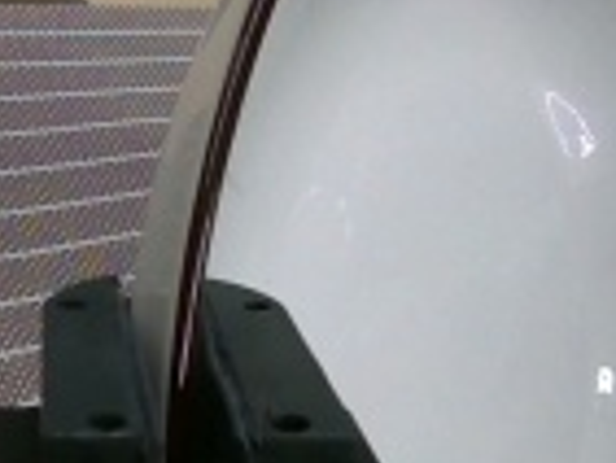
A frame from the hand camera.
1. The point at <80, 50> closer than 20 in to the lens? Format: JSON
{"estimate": true}
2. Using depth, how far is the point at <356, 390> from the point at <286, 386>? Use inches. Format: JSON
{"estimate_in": 3.2}
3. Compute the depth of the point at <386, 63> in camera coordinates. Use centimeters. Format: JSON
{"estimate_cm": 16.7}
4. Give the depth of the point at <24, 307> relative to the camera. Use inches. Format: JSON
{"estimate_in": 8.7}
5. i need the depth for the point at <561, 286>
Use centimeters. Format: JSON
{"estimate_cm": 20.1}
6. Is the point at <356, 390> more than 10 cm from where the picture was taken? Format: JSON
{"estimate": true}
